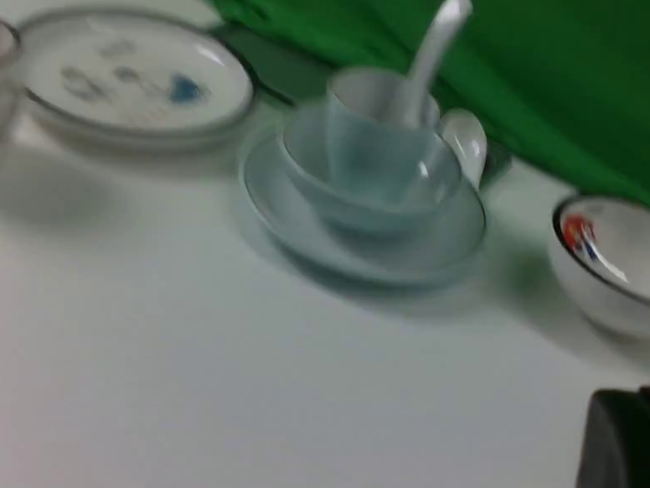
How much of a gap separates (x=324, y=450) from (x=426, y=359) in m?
0.101

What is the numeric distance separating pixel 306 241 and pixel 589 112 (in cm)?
27.4

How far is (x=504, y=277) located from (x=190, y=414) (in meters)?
0.261

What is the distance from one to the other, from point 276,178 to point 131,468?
0.261 meters

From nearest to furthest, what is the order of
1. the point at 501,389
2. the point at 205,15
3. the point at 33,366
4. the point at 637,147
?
the point at 33,366 < the point at 501,389 < the point at 637,147 < the point at 205,15

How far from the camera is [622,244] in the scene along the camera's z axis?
0.531 m

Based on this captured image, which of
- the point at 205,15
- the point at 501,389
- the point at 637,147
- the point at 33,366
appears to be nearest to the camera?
the point at 33,366

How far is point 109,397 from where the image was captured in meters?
0.387

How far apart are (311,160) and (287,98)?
14.3 cm

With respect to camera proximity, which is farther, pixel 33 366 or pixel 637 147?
pixel 637 147

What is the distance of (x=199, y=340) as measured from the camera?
1.418 ft

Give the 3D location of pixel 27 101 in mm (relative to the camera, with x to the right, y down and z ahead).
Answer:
(-209, -100, 547)

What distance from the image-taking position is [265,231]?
20.61 inches

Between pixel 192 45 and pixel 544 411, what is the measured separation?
425 millimetres

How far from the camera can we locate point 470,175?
0.611 m

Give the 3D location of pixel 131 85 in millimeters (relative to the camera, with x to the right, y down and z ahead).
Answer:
(-154, -126, 617)

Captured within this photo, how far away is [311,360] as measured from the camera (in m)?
0.438

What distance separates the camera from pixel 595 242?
20.80 inches

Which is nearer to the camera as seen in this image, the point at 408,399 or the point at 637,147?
the point at 408,399

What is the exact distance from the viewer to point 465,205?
566mm

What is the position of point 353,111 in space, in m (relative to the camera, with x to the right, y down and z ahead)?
(0.020, -0.089, 0.513)

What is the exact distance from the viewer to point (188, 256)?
1.592 feet
